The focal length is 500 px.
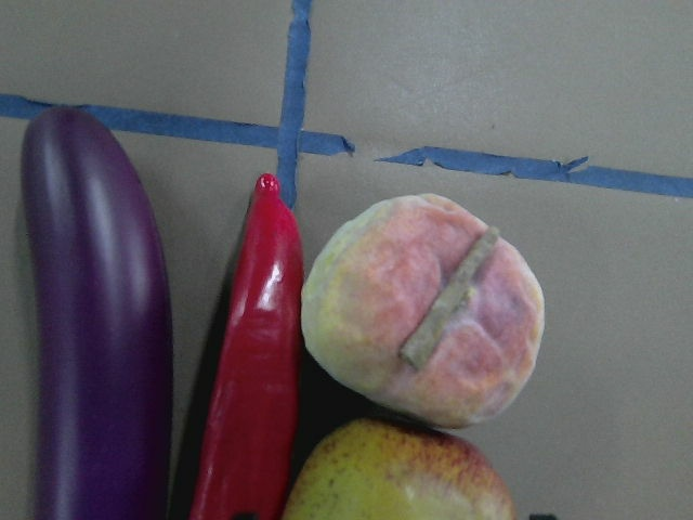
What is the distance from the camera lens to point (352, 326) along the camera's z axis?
0.142m

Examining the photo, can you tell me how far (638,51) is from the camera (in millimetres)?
250

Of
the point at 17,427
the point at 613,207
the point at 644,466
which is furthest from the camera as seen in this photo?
the point at 613,207

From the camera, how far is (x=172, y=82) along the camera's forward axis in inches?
8.48

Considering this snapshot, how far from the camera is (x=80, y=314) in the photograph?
0.530ft

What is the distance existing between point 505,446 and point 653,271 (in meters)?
0.106

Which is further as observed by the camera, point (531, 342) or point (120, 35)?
point (120, 35)

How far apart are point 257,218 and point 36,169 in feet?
0.250

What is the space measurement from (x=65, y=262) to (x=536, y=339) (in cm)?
15.3

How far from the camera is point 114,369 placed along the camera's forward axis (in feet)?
0.525

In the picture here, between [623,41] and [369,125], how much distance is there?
14.0cm

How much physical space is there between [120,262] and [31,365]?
0.061 m

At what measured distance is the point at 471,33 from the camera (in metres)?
0.240

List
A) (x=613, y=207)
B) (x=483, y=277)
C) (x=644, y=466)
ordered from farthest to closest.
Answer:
(x=613, y=207) > (x=644, y=466) > (x=483, y=277)

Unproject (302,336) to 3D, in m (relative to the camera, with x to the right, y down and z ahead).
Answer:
(-0.015, 0.026, 0.170)

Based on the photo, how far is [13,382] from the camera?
185mm

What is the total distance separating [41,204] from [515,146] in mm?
194

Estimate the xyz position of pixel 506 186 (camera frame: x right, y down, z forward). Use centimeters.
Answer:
(7.2, -3.2, 22.7)

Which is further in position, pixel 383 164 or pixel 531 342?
pixel 383 164

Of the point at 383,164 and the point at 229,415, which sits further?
the point at 383,164

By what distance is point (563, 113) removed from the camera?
23.8 centimetres

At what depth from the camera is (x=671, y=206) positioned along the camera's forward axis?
0.773 feet

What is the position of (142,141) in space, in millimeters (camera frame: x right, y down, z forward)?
(-86, -49, 209)
